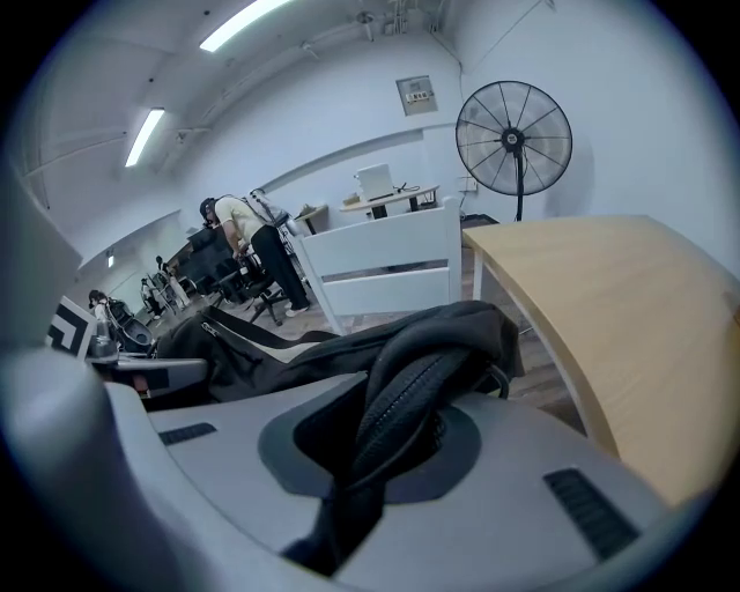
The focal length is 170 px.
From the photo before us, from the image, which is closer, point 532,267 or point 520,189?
point 532,267

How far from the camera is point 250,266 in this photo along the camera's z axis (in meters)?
1.471

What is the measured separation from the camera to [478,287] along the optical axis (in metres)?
0.458

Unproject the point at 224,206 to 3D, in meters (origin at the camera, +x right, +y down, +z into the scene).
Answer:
(-1.188, -0.673, 1.079)

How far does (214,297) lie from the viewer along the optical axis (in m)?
2.881

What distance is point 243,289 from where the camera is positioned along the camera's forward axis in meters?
1.413

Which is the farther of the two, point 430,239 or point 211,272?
point 211,272

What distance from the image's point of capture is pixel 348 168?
8.016ft

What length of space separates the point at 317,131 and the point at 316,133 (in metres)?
0.040

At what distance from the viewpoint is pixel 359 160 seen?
7.718 ft

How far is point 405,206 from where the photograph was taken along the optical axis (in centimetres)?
263.0

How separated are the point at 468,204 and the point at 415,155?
3.725 ft

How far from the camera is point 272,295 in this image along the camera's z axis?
1.962 meters

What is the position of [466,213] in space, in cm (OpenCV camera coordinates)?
(155.4, -126.8, 255.7)

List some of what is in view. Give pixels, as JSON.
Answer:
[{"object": "chunky zipper", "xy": [398, 405]}]

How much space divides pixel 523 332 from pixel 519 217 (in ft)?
2.854

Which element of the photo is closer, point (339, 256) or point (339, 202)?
point (339, 256)

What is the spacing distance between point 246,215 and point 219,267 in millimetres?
818
